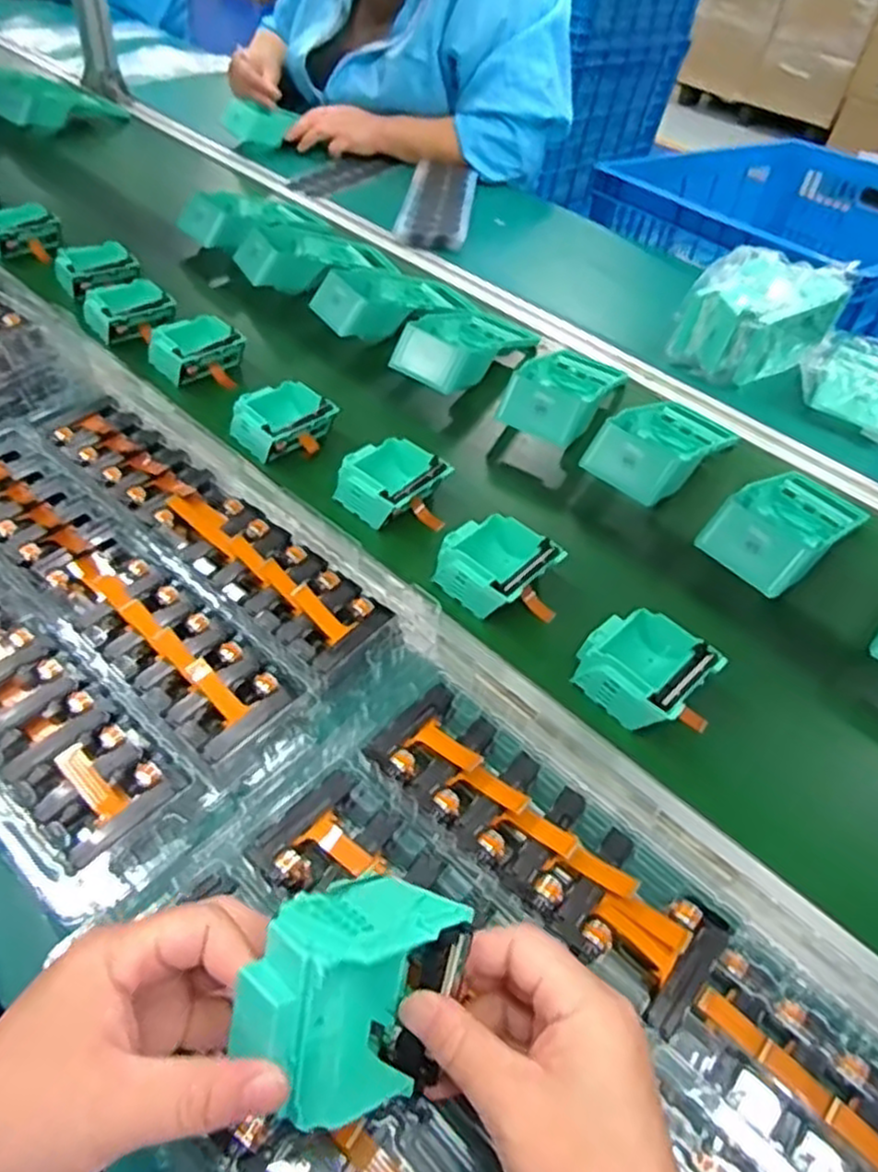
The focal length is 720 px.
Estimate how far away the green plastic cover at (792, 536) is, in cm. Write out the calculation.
Opposite edges: (819, 485), (743, 581)
True size ≈ 10.8 cm
Size in the image = sqrt((819 - 743)^2 + (581 - 485)^2) = 122 px
Depth = focal length * true size / size in the image = 720 * 10.8 / 122 = 63.7 cm
